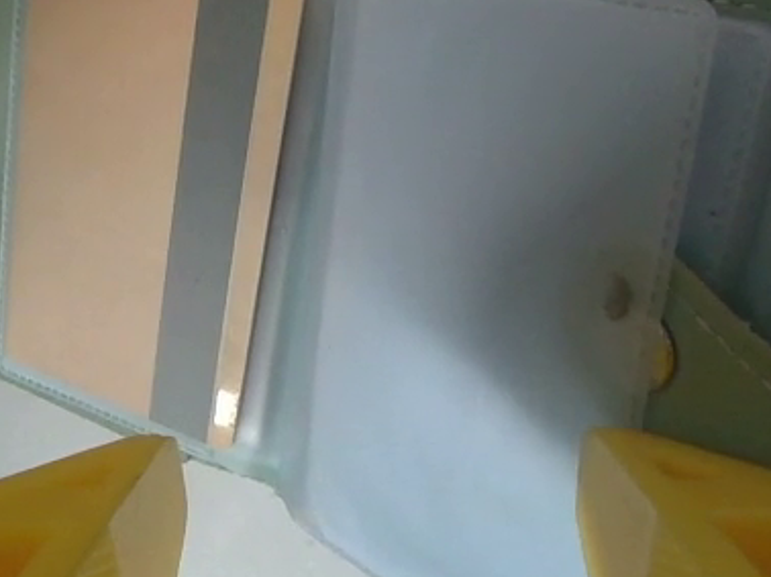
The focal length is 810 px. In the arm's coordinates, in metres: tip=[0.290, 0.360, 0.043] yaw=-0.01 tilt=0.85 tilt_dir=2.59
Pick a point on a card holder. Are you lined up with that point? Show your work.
Card holder: pixel (486, 292)
Going straight down, the gripper lands at: (491, 421)
Gap right in the picture ≈ 0.000 m
Gap up in the picture ≈ 0.018 m
Picture right, in the arm's axes = (cos(yaw), sin(yaw)) = (cos(-0.01), sin(-0.01)) = (1.000, -0.010)
Picture up, in the arm's axes = (-sin(yaw), cos(yaw)) = (0.010, 1.000)
Move = gap right × picture right + gap up × picture up = 0.000 × (1.000, -0.010) + 0.018 × (0.010, 1.000) = (0.000, 0.018) m
Goal = tip + move = (0.290, 0.360) + (0.000, 0.018) = (0.290, 0.378) m
Length of the move = √(0.000² + 0.018²) = 0.018 m
Lined up (within 0.02 m)? 0.018 < 0.02, so yes
